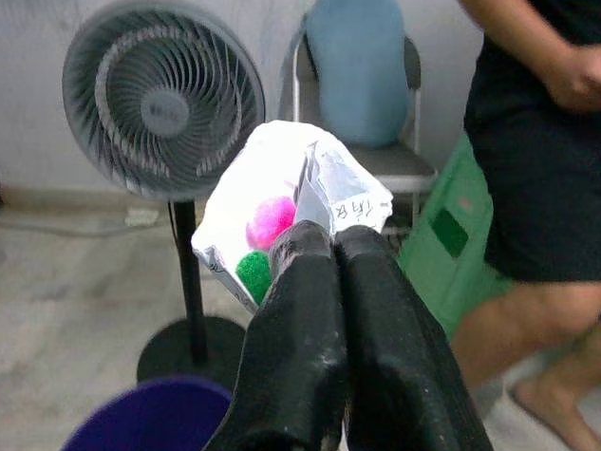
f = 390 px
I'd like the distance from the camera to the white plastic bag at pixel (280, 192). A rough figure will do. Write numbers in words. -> Five inches
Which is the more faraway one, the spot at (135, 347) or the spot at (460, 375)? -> The spot at (135, 347)
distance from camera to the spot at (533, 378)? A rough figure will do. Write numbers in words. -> Thirty-six inches
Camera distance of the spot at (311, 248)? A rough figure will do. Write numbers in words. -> Three inches
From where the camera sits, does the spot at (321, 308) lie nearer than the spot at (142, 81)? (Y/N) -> Y
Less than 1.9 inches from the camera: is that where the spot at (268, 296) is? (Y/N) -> N
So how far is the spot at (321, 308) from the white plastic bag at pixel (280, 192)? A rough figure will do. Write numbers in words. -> Three inches
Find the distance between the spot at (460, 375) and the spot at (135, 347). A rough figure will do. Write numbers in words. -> Forty inches
